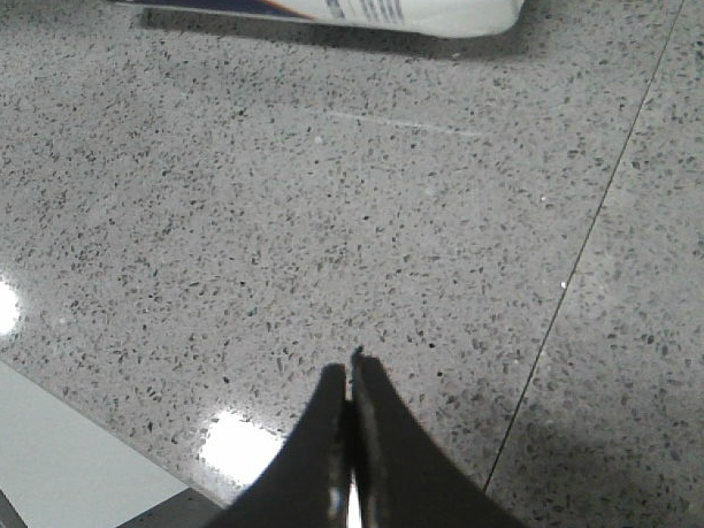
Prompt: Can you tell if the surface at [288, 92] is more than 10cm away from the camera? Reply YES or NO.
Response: YES

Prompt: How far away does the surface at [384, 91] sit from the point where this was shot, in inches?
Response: 10.1in

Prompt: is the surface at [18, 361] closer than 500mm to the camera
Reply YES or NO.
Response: YES

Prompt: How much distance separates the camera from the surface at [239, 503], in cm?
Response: 6.9cm

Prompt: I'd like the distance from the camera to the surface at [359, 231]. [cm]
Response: 23.3cm

